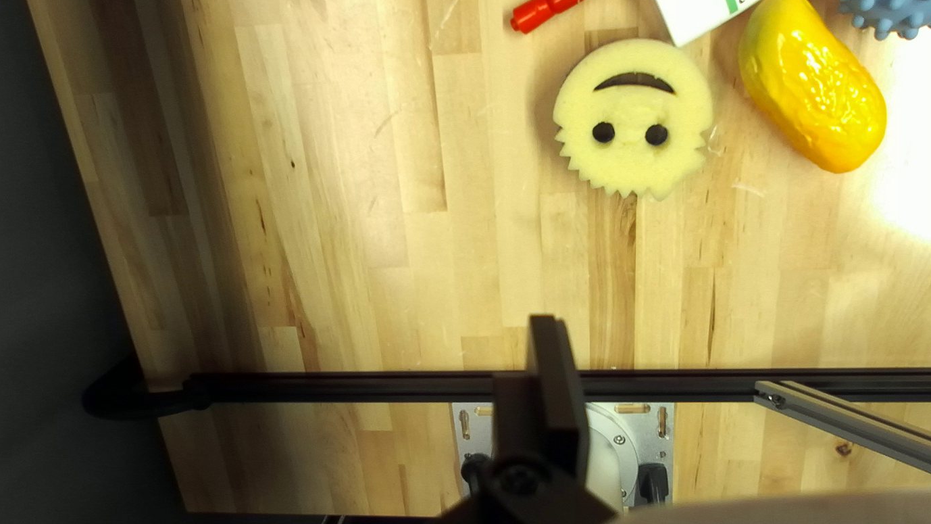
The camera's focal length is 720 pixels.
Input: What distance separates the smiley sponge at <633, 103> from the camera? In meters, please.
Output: 0.466 m.
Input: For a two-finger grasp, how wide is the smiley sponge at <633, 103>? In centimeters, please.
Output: 9.6 cm.
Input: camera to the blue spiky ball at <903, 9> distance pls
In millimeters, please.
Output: 397 mm.
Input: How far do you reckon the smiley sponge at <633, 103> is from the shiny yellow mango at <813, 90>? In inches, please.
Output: 4.2 in.
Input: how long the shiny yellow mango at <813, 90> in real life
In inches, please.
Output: 4.5 in.
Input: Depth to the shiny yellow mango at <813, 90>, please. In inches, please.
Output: 17.2 in.
